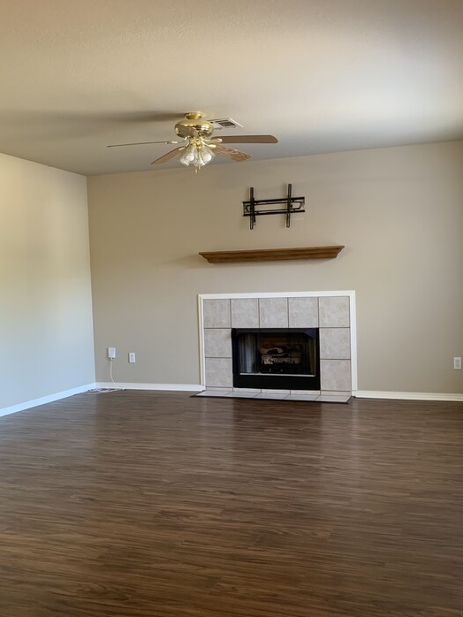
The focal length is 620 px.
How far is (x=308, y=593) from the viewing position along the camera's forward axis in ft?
7.77

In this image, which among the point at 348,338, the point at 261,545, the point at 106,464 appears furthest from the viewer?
the point at 348,338

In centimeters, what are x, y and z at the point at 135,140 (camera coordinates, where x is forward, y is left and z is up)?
(569, 87, 152)

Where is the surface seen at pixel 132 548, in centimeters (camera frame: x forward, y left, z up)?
(286, 46, -111)

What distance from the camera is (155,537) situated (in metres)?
2.98

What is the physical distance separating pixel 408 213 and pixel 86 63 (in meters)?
3.68

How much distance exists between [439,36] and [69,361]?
5.15 metres

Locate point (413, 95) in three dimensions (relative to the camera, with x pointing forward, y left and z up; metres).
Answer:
(4.51, -1.32, 1.55)

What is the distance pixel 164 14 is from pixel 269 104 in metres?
1.68

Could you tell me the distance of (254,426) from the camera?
5308mm

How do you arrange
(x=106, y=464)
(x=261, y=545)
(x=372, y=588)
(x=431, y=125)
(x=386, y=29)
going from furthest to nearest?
1. (x=431, y=125)
2. (x=106, y=464)
3. (x=386, y=29)
4. (x=261, y=545)
5. (x=372, y=588)

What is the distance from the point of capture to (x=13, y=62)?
3680 millimetres

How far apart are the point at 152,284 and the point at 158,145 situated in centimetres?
192

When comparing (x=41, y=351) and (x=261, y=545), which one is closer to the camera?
(x=261, y=545)

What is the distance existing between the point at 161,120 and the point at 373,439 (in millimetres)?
3011

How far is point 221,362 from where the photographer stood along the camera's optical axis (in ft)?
22.9

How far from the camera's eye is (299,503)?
337 cm

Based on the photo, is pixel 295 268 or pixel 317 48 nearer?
pixel 317 48

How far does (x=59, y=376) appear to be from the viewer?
692 centimetres

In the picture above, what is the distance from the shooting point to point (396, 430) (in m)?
4.96

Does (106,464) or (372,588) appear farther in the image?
(106,464)

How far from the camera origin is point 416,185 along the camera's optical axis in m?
6.19

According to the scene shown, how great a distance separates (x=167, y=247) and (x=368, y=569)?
5136mm
